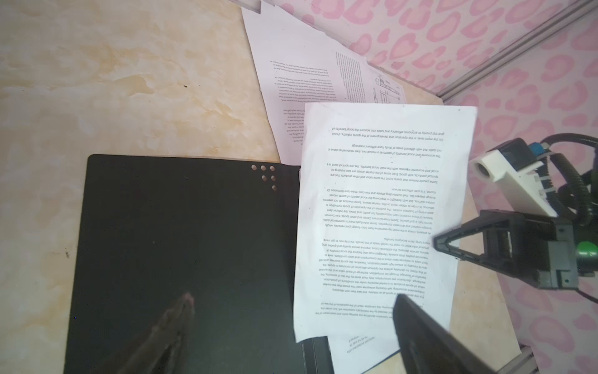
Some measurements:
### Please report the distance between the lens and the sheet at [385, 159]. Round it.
11 in

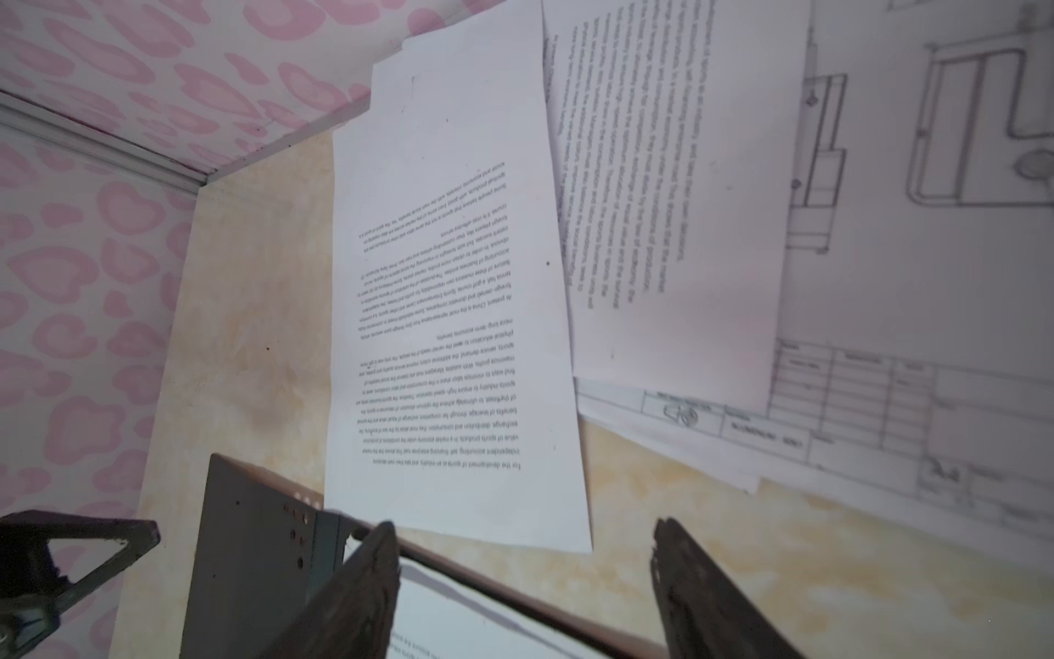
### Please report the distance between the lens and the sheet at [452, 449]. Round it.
8 in

